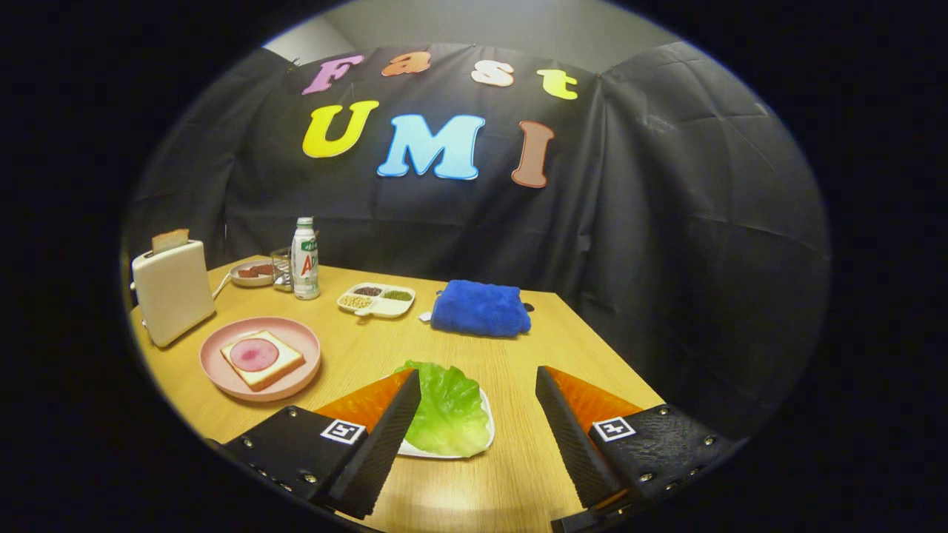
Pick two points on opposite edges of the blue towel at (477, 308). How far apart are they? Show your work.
Actual size ~ 17.9 cm
Edges: (435, 303), (526, 314)
Apparent size = sqrt((526 - 435)**2 + (314 - 303)**2) = 92 px
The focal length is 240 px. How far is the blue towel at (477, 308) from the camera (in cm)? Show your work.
Depth = focal length * actual size / apparent size = 240 * 17.9 / 92 = 46.7 cm
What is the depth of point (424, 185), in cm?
77.1
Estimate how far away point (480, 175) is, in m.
0.78
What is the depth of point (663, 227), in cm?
55.7
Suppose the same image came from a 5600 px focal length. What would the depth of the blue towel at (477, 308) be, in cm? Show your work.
Depth = focal length * actual size / apparent size = 5600 * 17.9 / 92 = 1089.6 cm
